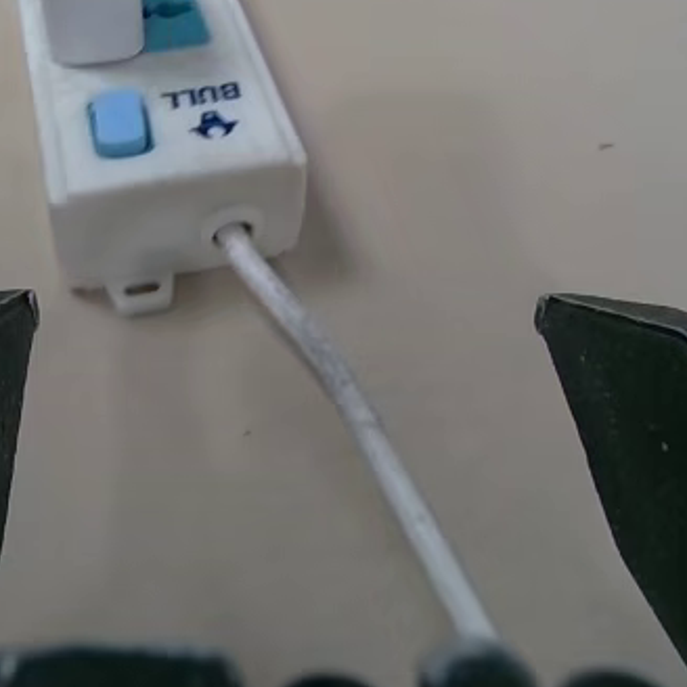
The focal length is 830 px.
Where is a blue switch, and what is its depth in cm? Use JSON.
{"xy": [120, 130], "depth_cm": 17.4}
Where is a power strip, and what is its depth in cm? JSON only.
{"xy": [166, 143], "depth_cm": 17.8}
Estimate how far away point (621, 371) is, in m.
0.09
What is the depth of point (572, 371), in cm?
9.8
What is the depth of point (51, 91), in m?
0.19
